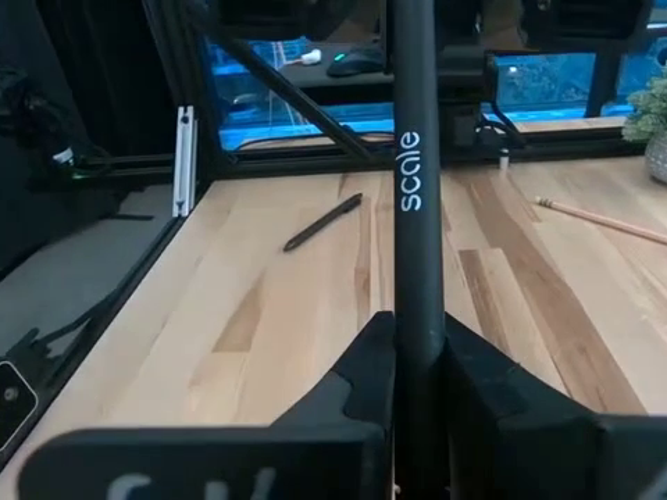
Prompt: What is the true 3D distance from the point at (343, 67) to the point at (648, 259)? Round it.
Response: approximately 67 centimetres

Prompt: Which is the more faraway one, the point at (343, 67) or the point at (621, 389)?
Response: the point at (343, 67)

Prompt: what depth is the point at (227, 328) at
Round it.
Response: approximately 38 centimetres

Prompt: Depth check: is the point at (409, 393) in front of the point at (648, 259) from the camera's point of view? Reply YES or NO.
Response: YES

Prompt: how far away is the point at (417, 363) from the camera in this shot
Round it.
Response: approximately 8 centimetres

